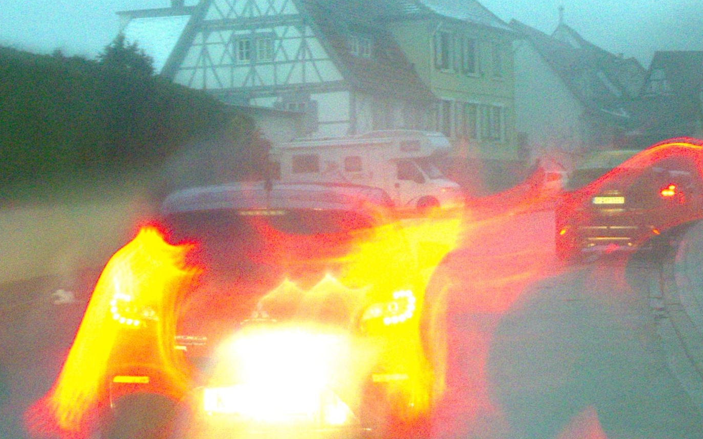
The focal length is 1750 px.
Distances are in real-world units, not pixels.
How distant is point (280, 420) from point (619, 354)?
765 cm

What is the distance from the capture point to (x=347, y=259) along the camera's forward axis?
7.76 m

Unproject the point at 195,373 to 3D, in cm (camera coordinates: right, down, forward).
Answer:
(-69, 68, 774)

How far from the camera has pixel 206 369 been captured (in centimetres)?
775

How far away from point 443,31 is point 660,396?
59.2 metres

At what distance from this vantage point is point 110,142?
26680 mm

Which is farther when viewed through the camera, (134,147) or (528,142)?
(528,142)

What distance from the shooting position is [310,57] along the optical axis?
6443 cm

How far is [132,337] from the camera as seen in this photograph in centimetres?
787

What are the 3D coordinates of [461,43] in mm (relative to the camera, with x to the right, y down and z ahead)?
(4564, -7291, 72863)

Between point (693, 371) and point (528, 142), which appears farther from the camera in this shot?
point (528, 142)

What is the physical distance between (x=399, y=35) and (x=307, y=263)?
63219mm

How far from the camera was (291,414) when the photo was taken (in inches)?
303

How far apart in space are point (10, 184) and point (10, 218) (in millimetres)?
460

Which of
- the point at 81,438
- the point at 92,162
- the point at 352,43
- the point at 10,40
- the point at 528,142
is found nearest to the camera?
the point at 81,438

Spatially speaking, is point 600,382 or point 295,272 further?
point 600,382

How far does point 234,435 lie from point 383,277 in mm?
961

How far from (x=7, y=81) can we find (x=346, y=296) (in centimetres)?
1544

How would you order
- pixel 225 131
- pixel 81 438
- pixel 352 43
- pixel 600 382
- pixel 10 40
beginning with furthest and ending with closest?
pixel 352 43 → pixel 225 131 → pixel 10 40 → pixel 600 382 → pixel 81 438

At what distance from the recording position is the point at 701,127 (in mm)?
53832

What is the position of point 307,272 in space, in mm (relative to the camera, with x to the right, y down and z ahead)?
(-193, 234, 7779)

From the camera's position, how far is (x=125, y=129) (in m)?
27.1

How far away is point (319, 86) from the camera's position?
64575 millimetres
